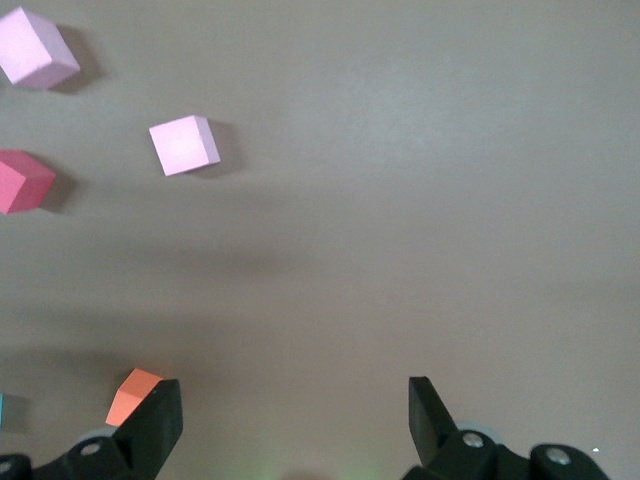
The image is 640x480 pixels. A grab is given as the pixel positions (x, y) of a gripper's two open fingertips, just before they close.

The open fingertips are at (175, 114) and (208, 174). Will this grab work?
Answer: Yes

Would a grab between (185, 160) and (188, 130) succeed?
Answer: No

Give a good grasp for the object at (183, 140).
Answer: [[183, 178], [191, 111]]

